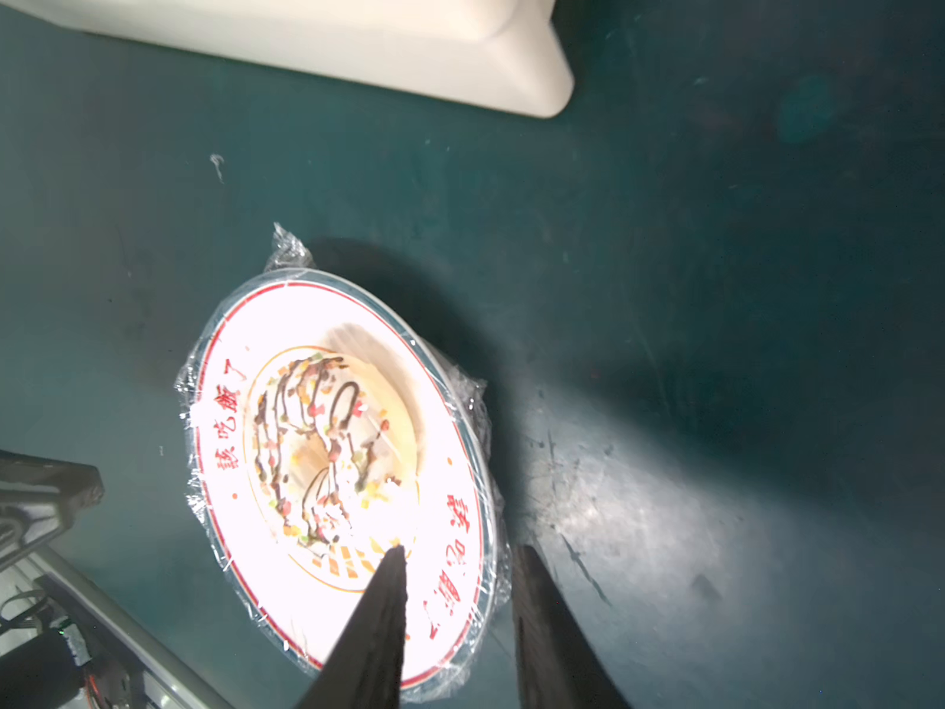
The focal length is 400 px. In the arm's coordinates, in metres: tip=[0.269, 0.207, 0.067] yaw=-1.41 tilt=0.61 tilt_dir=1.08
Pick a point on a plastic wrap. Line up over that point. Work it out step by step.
Plastic wrap: at (296, 311)
Where the gripper would land: (535, 483)
Gap right in the picture ≈ -0.094 m
Gap up in the picture ≈ 0.058 m
Picture right, in the arm's axes = (cos(yaw), sin(yaw)) = (cos(-1.41), sin(-1.41)) = (0.160, -0.987)
Picture up, in the arm's axes = (-sin(yaw), cos(yaw)) = (0.987, 0.160)
Move = gap right × picture right + gap up × picture up = -0.094 × (0.160, -0.987) + 0.058 × (0.987, 0.160) = (0.042, 0.102) m
Goal = tip + move = (0.269, 0.207) + (0.042, 0.102) = (0.311, 0.309) m
Distance to move = √(0.042² + 0.102²) = 0.110 m
Already lined up (within 0.02 m)? 0.110 ≥ 0.02, so no
